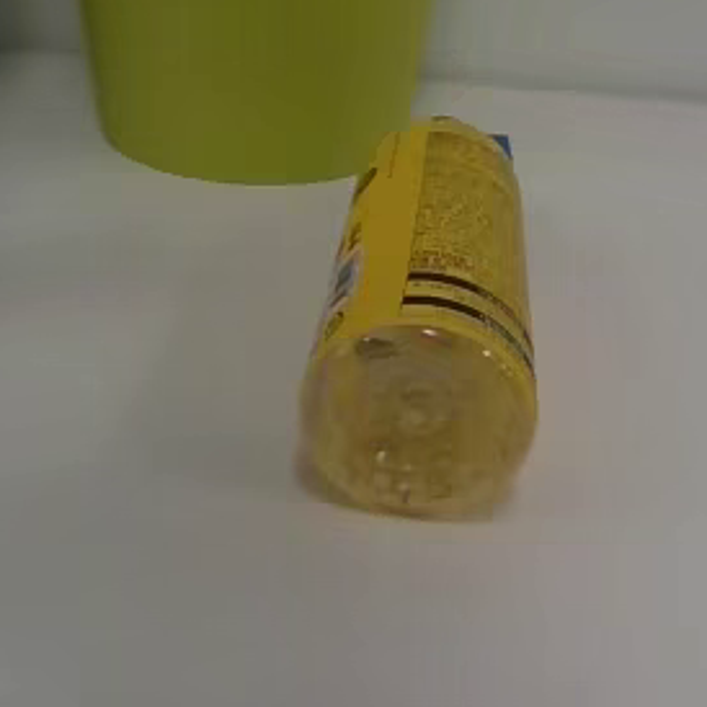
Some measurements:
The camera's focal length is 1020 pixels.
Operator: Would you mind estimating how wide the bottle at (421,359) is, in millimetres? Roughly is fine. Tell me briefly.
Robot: Around 56 millimetres across.
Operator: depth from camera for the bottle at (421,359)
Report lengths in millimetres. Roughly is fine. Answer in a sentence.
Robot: It's about 256 millimetres away.
